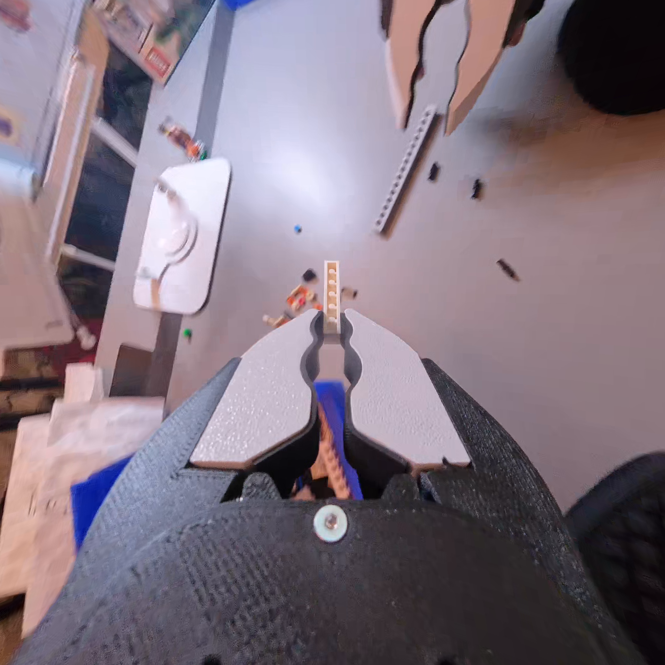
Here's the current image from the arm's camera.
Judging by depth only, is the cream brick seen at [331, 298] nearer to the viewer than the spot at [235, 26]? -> yep
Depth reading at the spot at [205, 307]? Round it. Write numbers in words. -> thirty-eight centimetres
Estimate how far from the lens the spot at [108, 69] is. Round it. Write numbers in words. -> one hundred seventy-eight centimetres
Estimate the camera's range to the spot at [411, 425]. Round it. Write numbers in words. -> seven centimetres
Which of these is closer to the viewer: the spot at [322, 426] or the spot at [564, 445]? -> the spot at [564, 445]
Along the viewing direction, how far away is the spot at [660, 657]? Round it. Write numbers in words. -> sixteen centimetres
